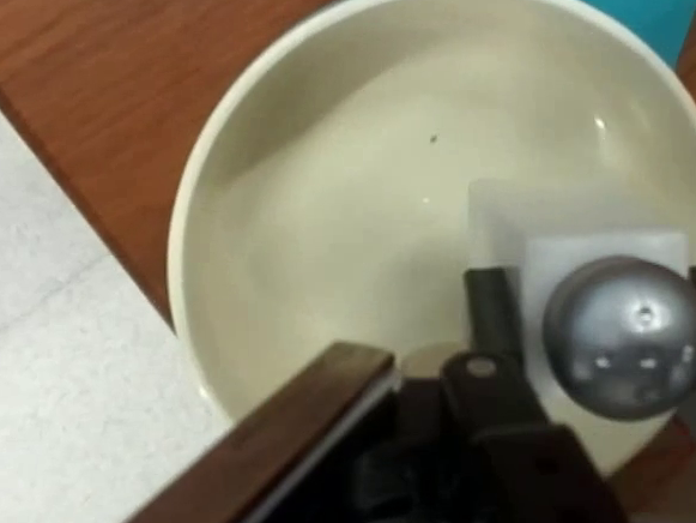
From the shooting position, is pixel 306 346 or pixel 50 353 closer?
pixel 306 346

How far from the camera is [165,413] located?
1.092m

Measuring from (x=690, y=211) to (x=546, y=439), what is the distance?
0.349ft

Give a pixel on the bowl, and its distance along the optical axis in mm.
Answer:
(345, 234), 244 mm

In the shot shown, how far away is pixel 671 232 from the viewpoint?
150mm

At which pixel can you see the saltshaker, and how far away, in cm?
(625, 336), 13.7 cm

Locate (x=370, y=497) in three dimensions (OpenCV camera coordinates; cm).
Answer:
(0.3, 3.2, 12.0)

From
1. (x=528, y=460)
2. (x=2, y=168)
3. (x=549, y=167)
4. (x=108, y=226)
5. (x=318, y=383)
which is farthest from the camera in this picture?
(x=2, y=168)

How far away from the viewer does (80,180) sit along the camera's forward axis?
0.245m

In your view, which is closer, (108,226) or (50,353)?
(108,226)

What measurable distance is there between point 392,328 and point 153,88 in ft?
0.300

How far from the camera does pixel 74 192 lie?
0.814 feet

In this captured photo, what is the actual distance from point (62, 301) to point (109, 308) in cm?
5.2

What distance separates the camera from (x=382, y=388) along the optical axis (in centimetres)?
11.9

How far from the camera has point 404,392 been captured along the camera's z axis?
0.416 feet

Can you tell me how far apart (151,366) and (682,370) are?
3.232 ft

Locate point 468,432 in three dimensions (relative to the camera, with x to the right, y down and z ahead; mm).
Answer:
(15, 21, 109)

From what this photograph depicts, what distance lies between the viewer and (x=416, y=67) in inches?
8.78

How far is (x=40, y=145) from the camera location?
9.61 inches
